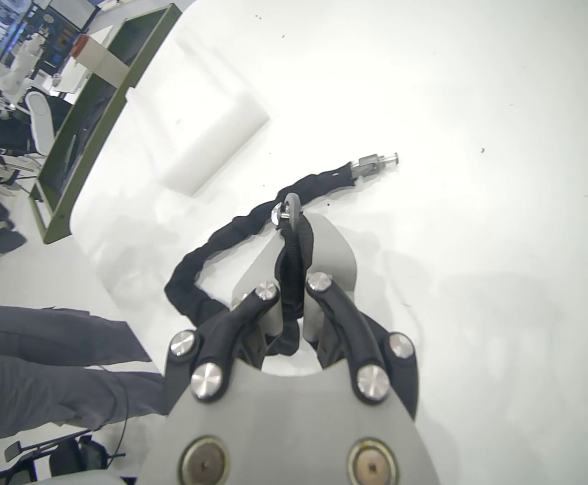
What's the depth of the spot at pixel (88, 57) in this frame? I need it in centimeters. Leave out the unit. 53.8
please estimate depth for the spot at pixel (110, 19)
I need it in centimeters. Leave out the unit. 333.6
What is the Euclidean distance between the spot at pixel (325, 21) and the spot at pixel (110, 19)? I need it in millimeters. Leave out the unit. 5631
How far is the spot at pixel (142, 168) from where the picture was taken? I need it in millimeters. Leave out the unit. 381
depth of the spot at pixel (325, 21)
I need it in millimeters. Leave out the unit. 278
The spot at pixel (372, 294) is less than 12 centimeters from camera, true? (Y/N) N
